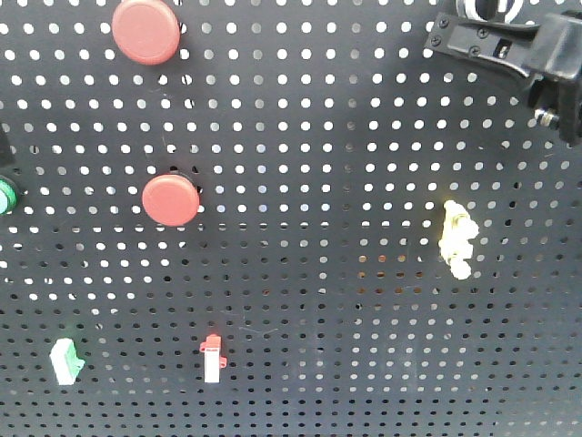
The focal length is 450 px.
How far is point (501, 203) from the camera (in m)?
0.343
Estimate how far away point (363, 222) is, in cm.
34.5
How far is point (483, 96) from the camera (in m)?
0.306
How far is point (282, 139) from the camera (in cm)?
31.6
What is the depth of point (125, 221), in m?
0.341
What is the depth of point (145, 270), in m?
0.361
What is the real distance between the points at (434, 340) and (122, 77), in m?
0.329
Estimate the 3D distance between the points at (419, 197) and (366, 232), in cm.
4.8
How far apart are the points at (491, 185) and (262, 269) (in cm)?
18.8
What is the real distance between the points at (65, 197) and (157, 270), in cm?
8.8
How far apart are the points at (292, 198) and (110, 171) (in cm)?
13.4
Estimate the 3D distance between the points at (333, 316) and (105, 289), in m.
0.192
